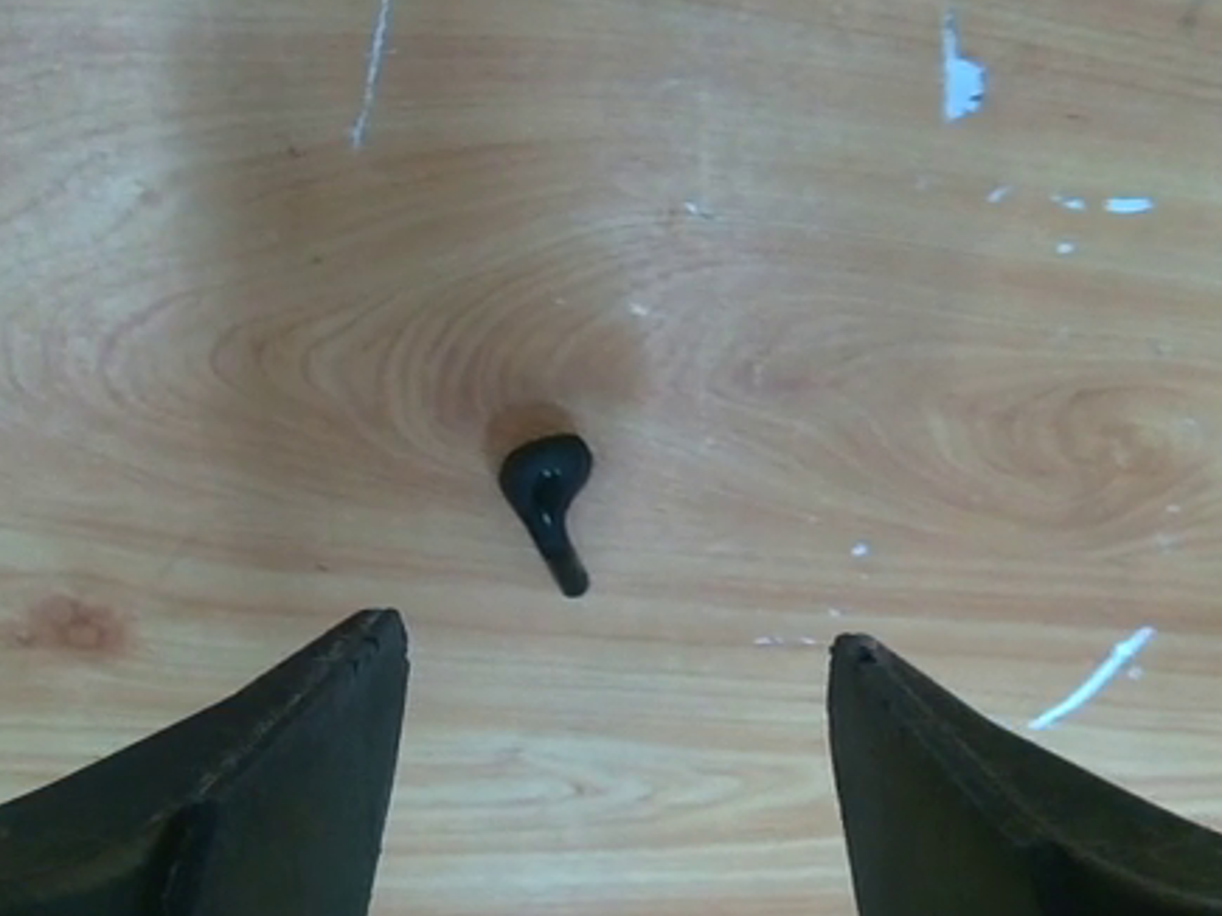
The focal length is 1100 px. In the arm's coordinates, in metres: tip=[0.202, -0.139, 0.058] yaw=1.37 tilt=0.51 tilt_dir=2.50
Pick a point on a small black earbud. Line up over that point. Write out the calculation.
Small black earbud: pixel (549, 470)
Where the gripper would land: (553, 524)
Gap right in the image ≈ -0.001 m
Gap up in the image ≈ 0.010 m
Image right, in the arm's axes = (cos(yaw), sin(yaw)) = (cos(1.37), sin(1.37)) = (0.199, 0.980)
Image up, in the arm's axes = (-sin(yaw), cos(yaw)) = (-0.980, 0.199)
Move = gap right × image right + gap up × image up = -0.001 × (0.199, 0.980) + 0.010 × (-0.980, 0.199) = (-0.010, 0.001) m
New position = tip + move = (0.202, -0.139) + (-0.010, 0.001) = (0.192, -0.138) m
Length of the move = √((-0.010)² + 0.001²) = 0.010 m
Already lined up (within 0.02 m)? 0.010 < 0.02, so yes
